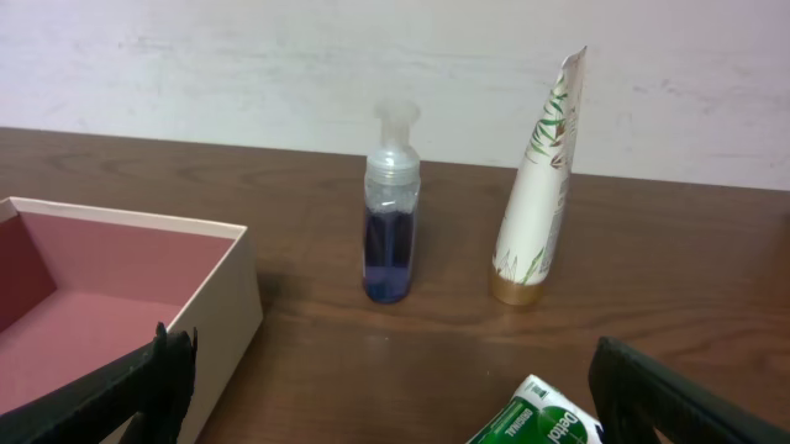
Q: Suppose the picture is shown in a mirror. Does the green packet @ (538, 419) then appear on the left?
A: Yes.
Q: From the camera's view, does putting your hand on the left side of the blue bottle @ (393, 160) and pushing move the blue bottle @ (393, 160) toward the green packet @ (538, 419)?
A: Yes.
